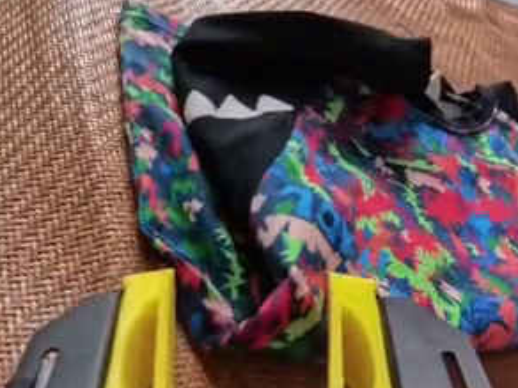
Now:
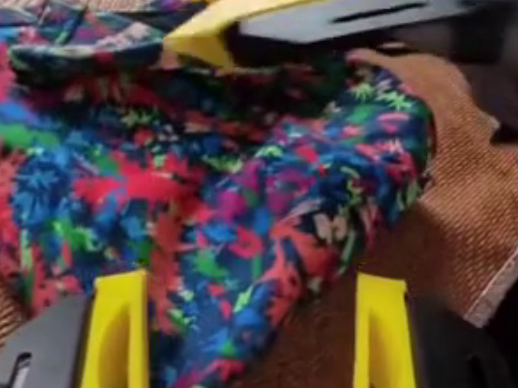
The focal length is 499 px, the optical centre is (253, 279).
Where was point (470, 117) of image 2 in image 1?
out of view
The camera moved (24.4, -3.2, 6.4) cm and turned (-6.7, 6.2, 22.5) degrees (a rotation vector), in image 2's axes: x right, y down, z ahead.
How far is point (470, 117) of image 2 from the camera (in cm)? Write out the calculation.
In image 1: out of view, so can't triangulate
Depth ≈ 52.7 cm
